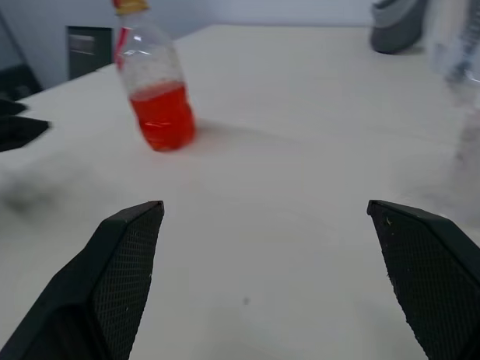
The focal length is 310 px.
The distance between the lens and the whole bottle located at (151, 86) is 30.4 centimetres.
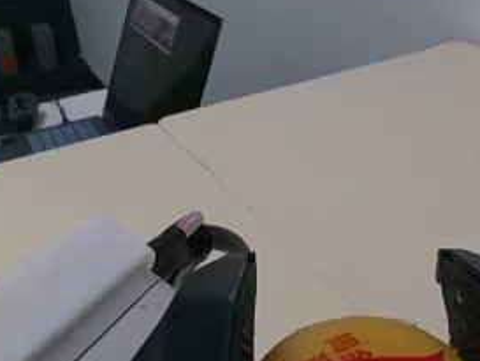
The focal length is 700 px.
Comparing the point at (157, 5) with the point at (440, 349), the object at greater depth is the point at (157, 5).
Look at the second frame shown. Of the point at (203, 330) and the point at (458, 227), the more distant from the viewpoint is the point at (458, 227).
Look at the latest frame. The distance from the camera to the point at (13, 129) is 98.8 centimetres.
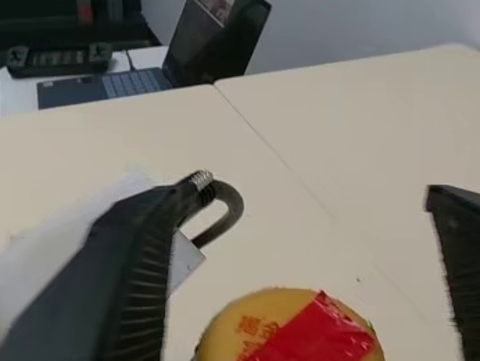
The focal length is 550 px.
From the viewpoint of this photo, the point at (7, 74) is 97.1 centimetres away.
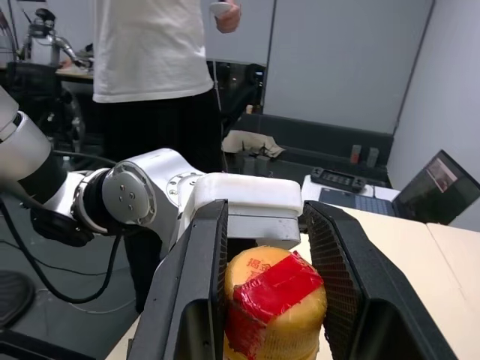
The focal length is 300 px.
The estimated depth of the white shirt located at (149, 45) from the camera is 77.3 centimetres.
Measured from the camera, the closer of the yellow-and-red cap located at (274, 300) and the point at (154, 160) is the yellow-and-red cap located at (274, 300).
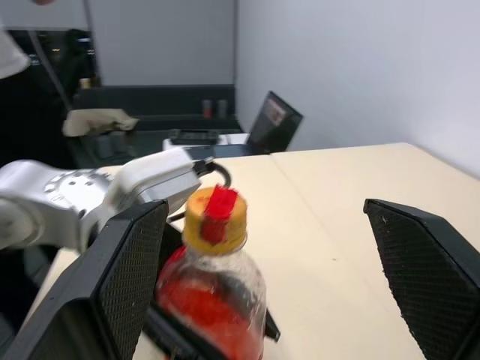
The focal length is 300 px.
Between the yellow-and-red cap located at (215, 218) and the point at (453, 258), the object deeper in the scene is the yellow-and-red cap located at (215, 218).
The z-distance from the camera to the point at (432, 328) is 7.0 centimetres.
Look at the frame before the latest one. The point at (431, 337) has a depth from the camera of 5.5 centimetres.
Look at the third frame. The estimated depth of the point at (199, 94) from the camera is 64.4 centimetres.
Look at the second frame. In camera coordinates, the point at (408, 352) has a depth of 8.2 centimetres.
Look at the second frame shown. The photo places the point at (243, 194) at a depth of 55.2 centimetres.
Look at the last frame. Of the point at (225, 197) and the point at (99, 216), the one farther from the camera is the point at (99, 216).
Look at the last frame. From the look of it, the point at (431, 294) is 7.0 centimetres from the camera.
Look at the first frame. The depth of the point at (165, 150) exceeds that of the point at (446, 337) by 28.4 centimetres.
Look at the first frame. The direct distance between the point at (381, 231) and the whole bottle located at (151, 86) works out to 27.0 centimetres.
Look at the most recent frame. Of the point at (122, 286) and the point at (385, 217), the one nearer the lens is the point at (122, 286).
